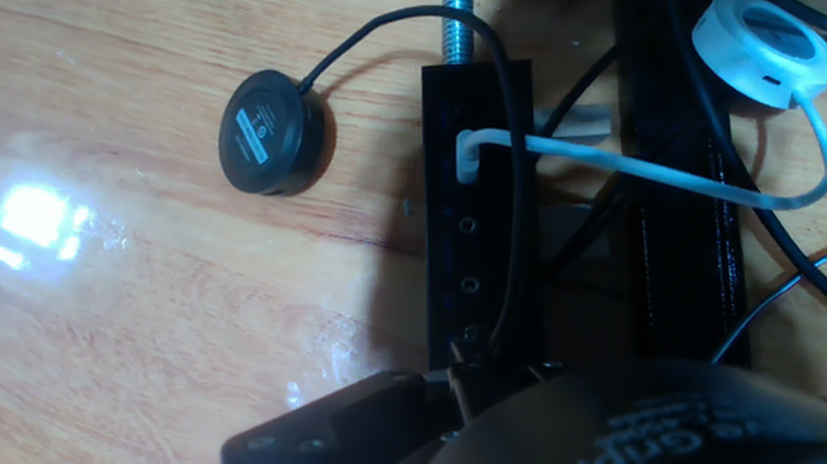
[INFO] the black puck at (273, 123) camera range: 30.4 cm
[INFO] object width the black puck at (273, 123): 5.2 cm
